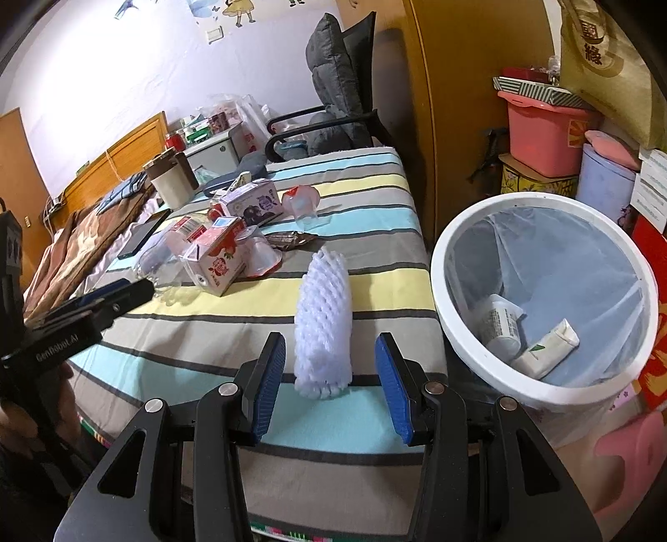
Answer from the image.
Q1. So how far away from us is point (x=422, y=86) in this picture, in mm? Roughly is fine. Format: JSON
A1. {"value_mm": 488}

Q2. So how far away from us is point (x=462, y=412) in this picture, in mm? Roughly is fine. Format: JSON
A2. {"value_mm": 62}

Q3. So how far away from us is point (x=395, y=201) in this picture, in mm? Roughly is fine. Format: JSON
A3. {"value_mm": 294}

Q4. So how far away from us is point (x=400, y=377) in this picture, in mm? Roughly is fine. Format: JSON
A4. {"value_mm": 84}

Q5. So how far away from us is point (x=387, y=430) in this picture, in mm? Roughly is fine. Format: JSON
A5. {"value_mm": 125}

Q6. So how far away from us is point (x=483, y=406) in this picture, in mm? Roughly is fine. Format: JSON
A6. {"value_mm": 68}

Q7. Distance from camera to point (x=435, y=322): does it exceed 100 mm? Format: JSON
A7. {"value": true}

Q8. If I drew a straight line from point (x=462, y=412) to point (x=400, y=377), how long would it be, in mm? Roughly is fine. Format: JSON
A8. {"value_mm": 27}

